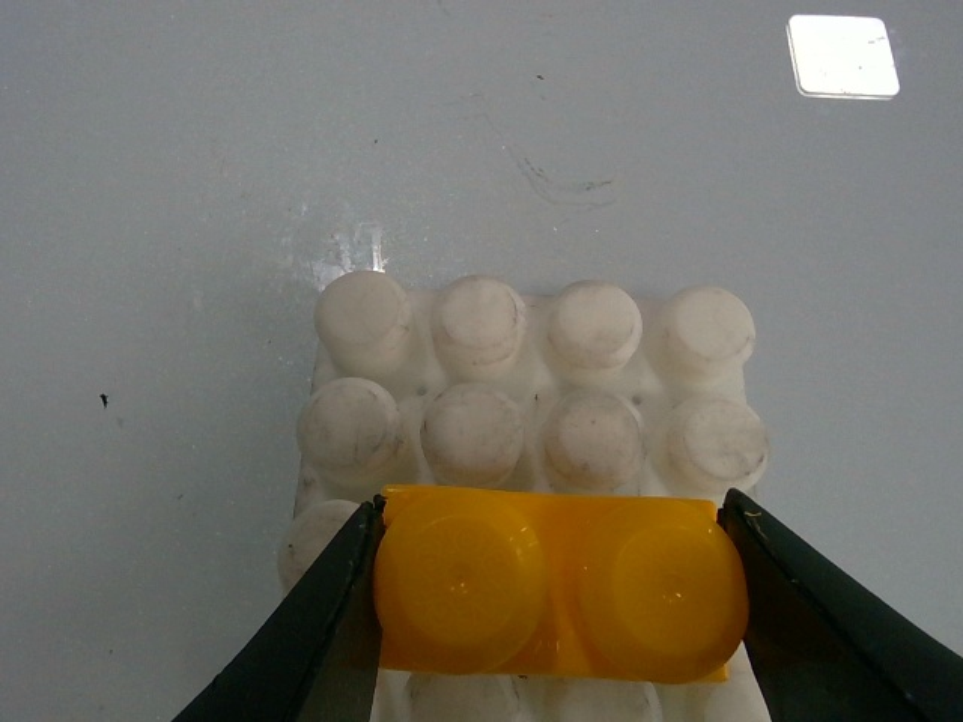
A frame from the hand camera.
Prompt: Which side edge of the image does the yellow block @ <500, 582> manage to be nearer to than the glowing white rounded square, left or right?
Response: Left.

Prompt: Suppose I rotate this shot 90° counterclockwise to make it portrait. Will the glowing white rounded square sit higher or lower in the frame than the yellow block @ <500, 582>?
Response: Higher.

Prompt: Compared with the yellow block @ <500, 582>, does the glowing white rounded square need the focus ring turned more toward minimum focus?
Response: No.

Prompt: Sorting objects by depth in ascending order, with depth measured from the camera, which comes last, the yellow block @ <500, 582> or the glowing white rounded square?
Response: The glowing white rounded square.

